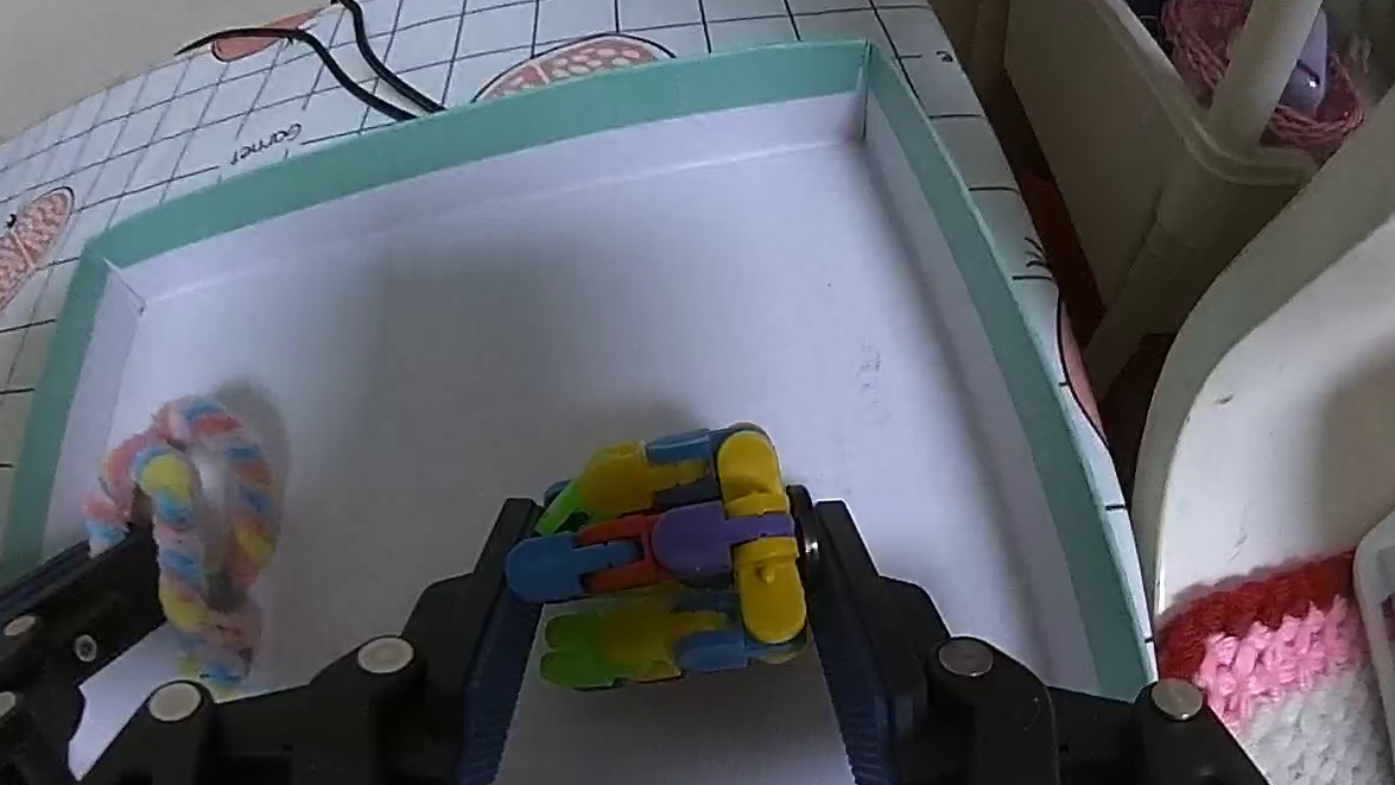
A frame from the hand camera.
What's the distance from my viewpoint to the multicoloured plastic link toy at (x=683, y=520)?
95 mm

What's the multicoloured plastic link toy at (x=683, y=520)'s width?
40 mm

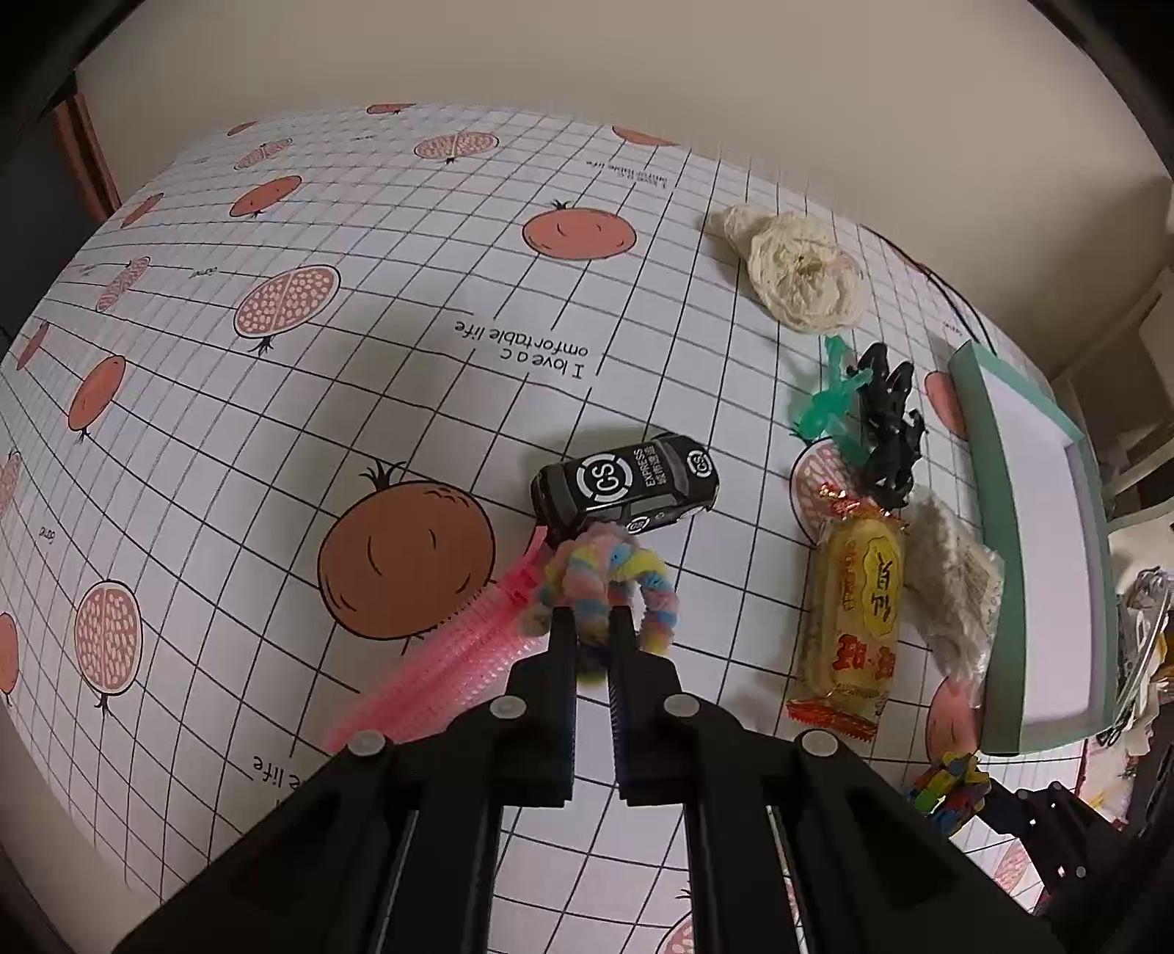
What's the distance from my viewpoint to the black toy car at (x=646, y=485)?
154 mm

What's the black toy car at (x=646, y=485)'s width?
31 mm

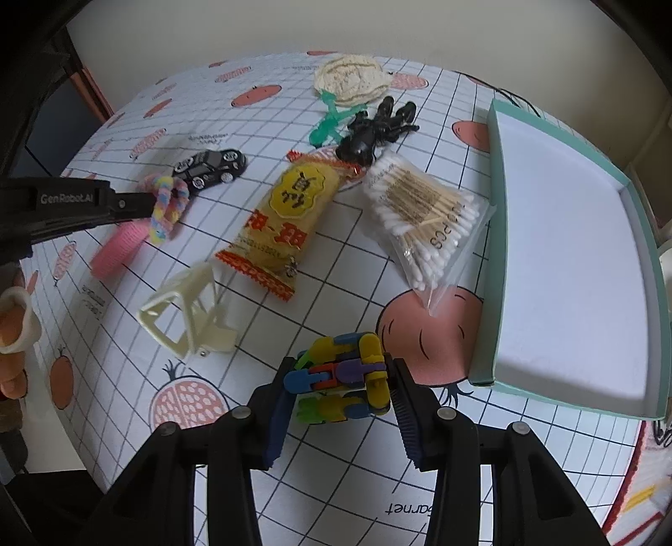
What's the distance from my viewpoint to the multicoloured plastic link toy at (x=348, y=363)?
94 mm

